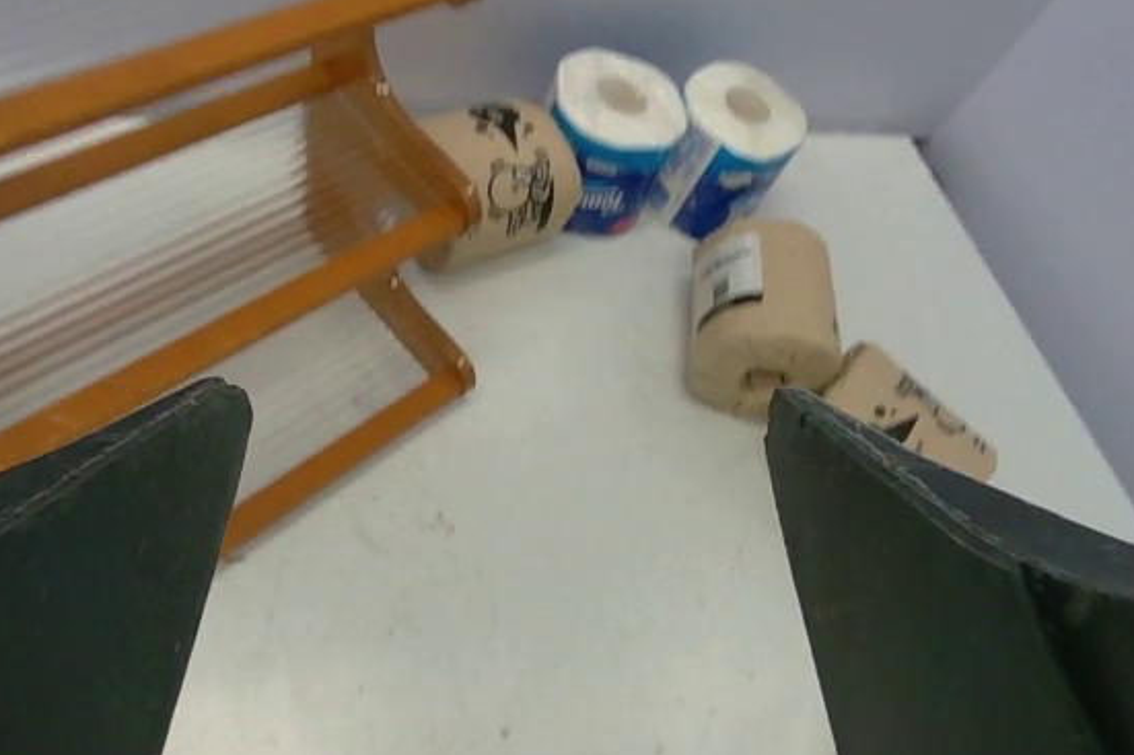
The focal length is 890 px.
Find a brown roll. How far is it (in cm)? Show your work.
Pixel: (503, 140)
Edge pixels: (472, 108), (508, 250)
Span in pixels = √((508 − 472)² + (250 − 108)²) = 146 px
True span ≈ 10.6 cm
Distance = focal length × true span / span in pixels = 890 × 10.6 / 146 = 64.6 cm
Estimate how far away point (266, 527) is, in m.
0.516
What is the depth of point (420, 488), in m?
0.578
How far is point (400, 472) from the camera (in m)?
0.580
